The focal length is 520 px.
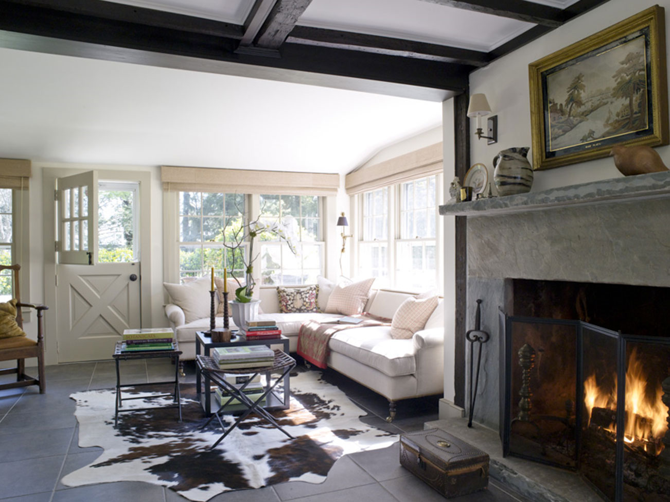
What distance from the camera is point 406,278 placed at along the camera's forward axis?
5.48 metres

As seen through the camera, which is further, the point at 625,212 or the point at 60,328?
the point at 60,328

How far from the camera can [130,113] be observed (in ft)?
15.2

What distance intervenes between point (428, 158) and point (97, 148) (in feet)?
10.9

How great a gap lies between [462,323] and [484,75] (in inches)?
61.2

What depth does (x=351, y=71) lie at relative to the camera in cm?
304

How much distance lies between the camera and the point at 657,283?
202 cm

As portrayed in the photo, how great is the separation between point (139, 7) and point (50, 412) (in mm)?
2939

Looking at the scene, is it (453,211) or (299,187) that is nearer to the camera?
(453,211)

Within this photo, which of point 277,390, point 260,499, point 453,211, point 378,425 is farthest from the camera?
point 277,390

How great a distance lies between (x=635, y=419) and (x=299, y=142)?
4347mm

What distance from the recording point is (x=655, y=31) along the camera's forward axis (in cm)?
207

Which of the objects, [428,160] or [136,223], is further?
[136,223]

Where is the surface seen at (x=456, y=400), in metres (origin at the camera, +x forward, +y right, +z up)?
(3.37, 0.79, -0.97)

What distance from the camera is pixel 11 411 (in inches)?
152

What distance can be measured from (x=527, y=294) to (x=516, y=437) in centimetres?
76

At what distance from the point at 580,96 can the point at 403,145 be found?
3.09 metres

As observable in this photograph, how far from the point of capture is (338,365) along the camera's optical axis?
4469 millimetres

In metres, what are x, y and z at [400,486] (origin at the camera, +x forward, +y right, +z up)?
(2.61, 0.33, -1.18)

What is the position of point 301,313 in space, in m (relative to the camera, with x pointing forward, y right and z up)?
(5.89, -0.38, -0.71)

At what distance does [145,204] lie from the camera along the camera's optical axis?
5793mm

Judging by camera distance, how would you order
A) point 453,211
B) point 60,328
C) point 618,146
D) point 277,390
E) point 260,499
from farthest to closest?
point 60,328
point 277,390
point 453,211
point 260,499
point 618,146

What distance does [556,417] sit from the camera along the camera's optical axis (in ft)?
8.41
